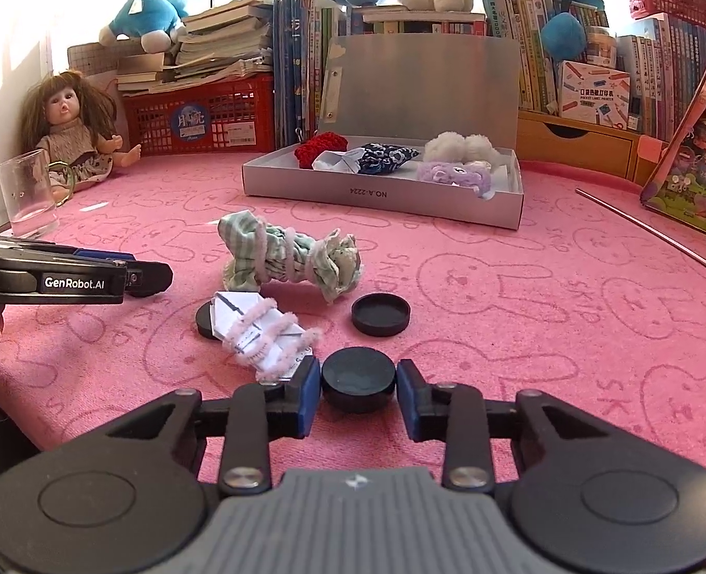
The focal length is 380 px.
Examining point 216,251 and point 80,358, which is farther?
point 216,251

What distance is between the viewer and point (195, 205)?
39.8cm

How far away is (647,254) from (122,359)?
434mm

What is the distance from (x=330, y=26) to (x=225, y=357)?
592mm

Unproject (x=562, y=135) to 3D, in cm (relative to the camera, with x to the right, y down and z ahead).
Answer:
(32.3, -23.1, 50.1)

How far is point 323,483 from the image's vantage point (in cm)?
5.6

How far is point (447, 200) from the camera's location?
0.339 m

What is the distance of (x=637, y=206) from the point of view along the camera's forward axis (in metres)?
0.413

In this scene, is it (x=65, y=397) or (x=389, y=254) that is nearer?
(x=65, y=397)

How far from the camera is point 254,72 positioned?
547 mm

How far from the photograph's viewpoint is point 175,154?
68.6 centimetres

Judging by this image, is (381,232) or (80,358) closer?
(80,358)

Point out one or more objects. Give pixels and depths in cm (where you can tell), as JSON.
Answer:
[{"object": "doll", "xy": [72, 134], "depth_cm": 49.8}, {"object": "pink triangular toy house", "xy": [703, 176]}, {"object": "metal rod", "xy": [648, 229], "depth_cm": 33.9}, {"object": "open grey box", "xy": [382, 196], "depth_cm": 36.0}, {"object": "drinking glass", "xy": [28, 192]}, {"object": "black lid", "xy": [379, 315], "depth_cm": 21.9}]

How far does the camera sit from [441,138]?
432 millimetres

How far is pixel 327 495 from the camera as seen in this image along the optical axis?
0.176 ft

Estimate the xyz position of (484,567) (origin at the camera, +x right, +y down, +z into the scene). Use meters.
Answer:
(0.016, 0.036, 0.038)

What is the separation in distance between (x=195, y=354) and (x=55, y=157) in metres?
0.562

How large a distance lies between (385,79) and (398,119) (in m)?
0.072
